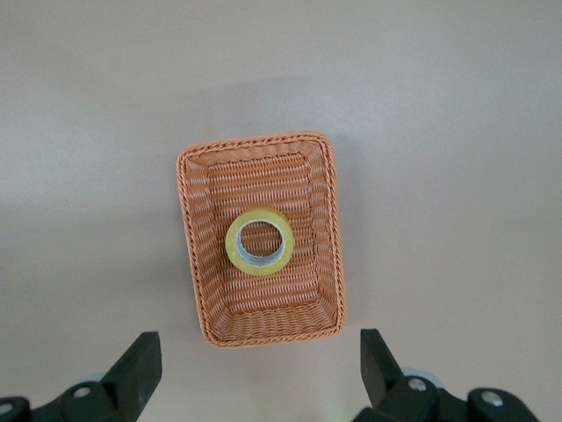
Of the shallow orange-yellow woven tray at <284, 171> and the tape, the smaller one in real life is the tape.
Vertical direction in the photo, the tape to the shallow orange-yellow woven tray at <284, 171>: up.
